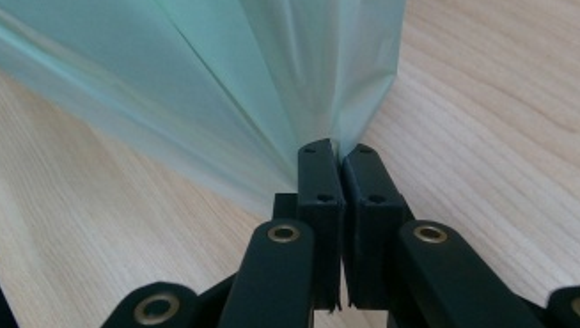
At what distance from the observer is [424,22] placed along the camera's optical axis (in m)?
0.222

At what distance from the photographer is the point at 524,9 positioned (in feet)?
0.707

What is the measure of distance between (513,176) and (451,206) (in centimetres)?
3.3

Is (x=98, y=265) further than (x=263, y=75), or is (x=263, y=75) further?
(x=98, y=265)

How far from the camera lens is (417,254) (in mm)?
66

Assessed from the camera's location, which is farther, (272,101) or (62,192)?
(62,192)

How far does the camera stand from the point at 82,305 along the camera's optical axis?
7.23 inches

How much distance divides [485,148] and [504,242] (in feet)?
0.150

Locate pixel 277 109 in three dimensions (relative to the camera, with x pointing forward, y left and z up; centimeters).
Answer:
(16.0, 0.5, 2.3)

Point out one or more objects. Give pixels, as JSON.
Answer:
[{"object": "green film", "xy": [311, 59]}]

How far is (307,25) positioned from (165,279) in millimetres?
131

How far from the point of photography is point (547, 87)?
0.193m

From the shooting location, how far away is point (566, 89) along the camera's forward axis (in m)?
0.191

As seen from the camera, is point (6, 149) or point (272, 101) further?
point (6, 149)

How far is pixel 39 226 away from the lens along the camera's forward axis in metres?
0.205

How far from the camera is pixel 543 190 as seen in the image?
0.173 m

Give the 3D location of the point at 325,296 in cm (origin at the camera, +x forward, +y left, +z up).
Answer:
(8.2, -0.8, -2.8)

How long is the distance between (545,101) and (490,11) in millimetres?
65
